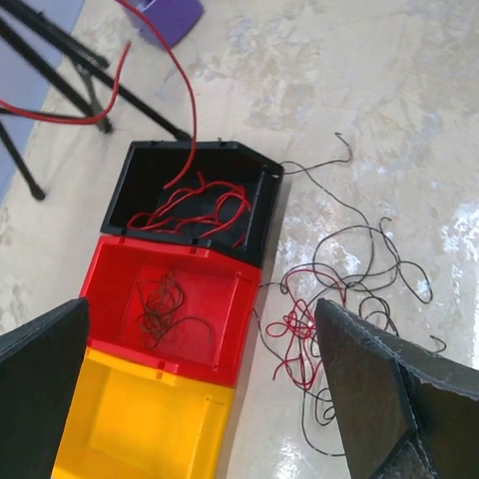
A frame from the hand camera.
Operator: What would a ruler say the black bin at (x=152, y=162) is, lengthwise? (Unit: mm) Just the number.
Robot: 182
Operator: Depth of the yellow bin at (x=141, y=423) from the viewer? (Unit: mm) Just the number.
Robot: 426
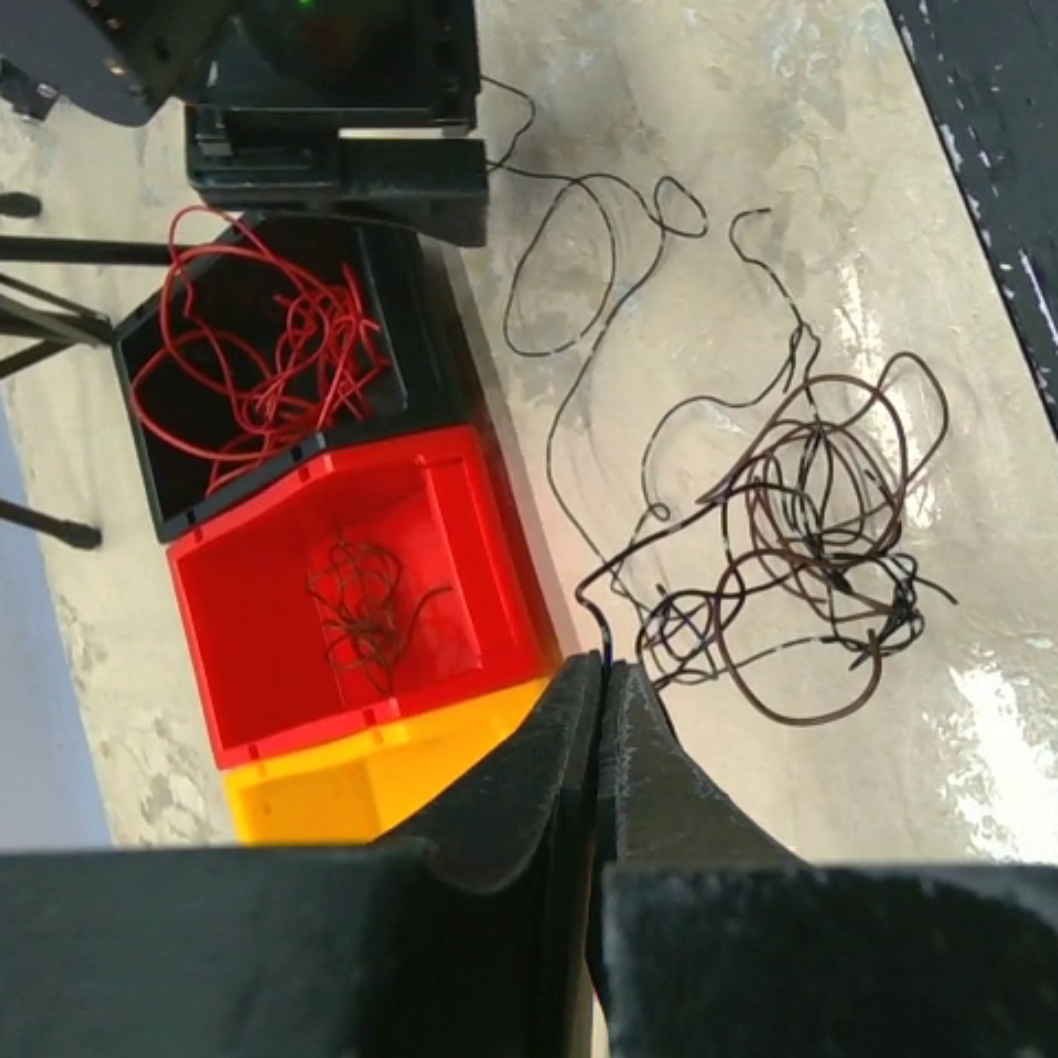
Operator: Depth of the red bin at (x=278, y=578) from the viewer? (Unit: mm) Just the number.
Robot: 478
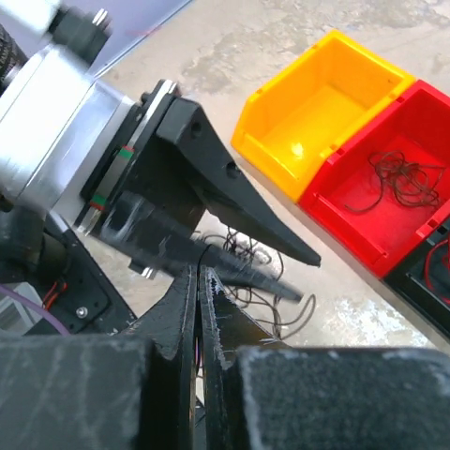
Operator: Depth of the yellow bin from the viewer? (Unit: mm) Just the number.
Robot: 494
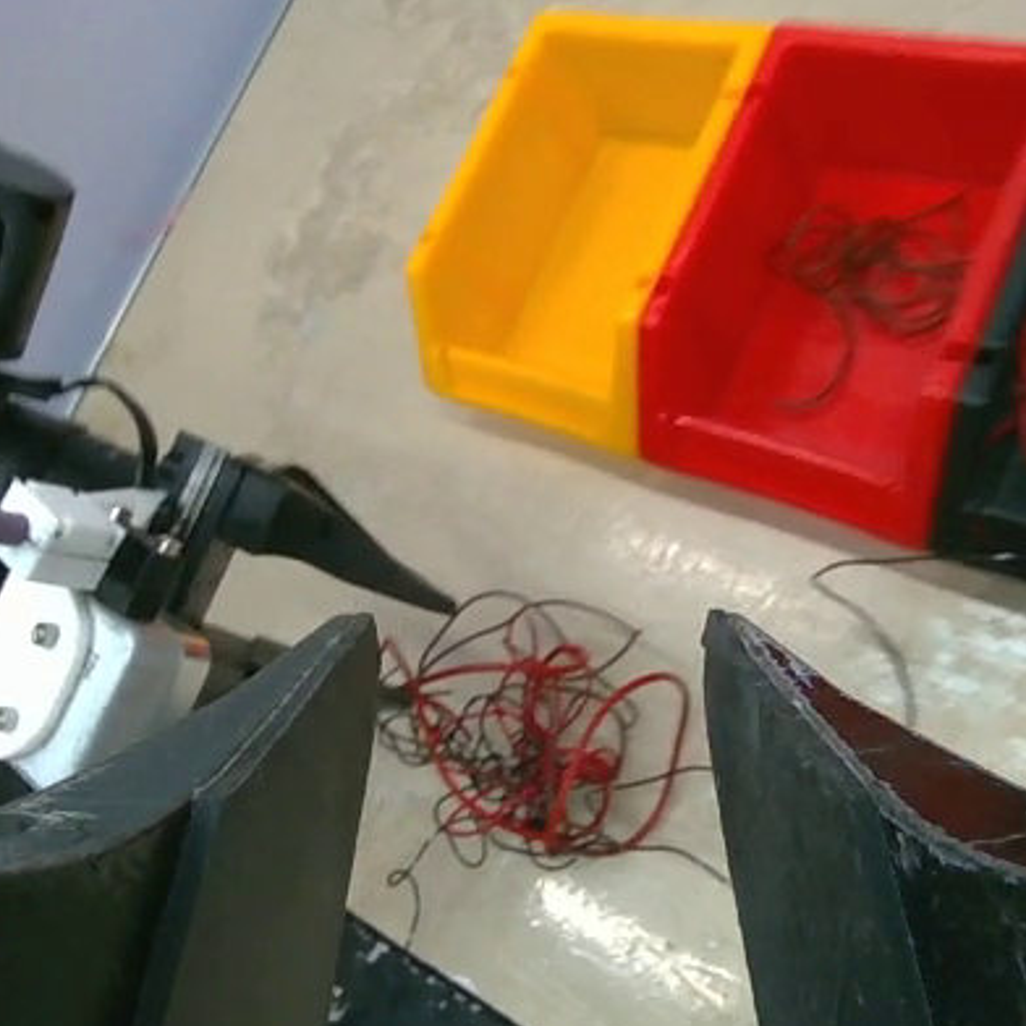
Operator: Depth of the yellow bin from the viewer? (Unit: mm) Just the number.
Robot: 519
